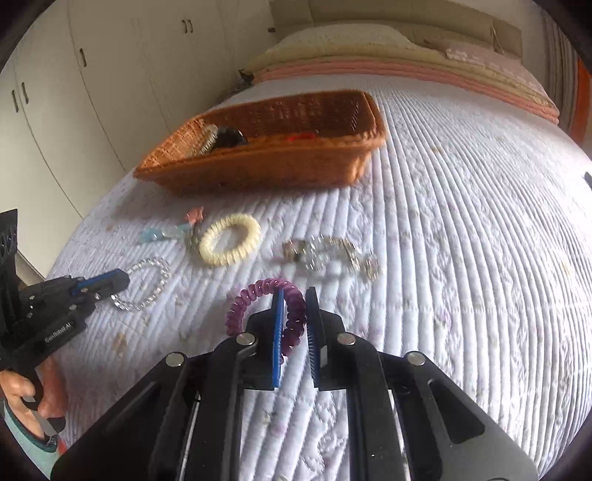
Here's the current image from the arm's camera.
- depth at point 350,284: 147 mm
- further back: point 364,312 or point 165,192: point 165,192
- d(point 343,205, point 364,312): 101 mm
